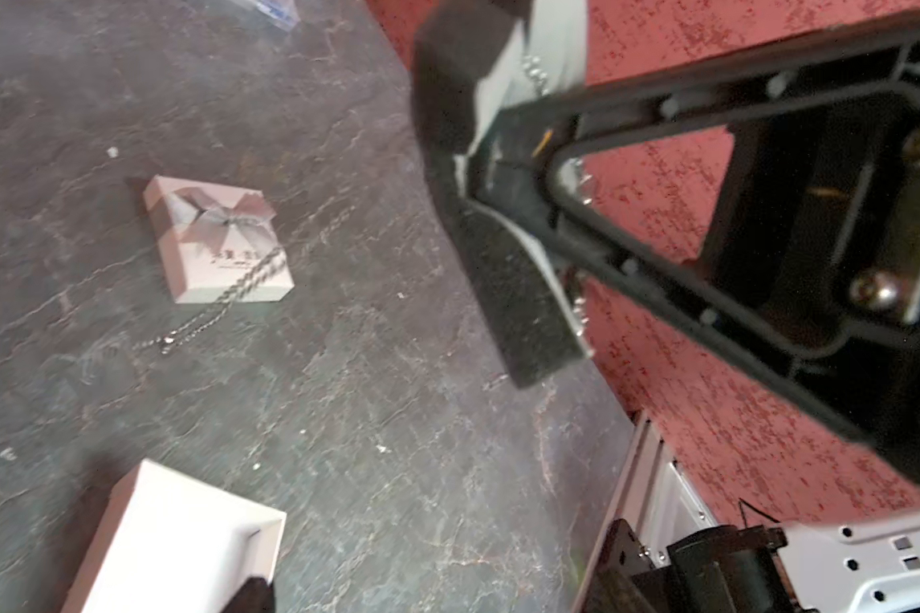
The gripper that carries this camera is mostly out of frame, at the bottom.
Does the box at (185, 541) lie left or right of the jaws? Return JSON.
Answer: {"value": "left"}
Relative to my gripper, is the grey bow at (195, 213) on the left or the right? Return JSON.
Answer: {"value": "left"}
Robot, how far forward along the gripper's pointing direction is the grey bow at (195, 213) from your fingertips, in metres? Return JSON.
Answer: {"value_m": 0.253}
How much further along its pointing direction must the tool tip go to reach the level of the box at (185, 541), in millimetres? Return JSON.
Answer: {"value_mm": 119}
